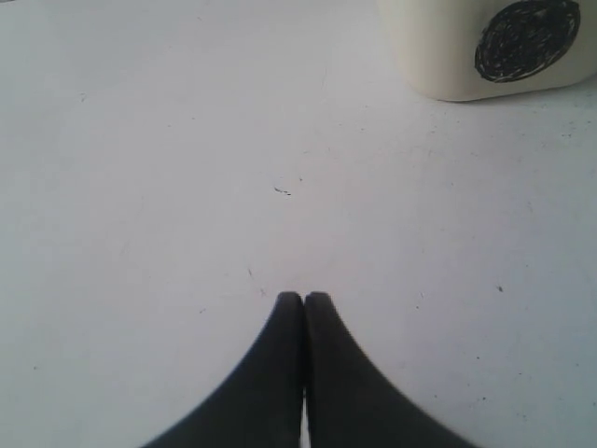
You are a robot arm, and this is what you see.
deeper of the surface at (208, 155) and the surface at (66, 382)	The surface at (208, 155)
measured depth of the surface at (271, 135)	0.37 metres
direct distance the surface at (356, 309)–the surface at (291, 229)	0.07 metres
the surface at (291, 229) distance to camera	0.30 metres
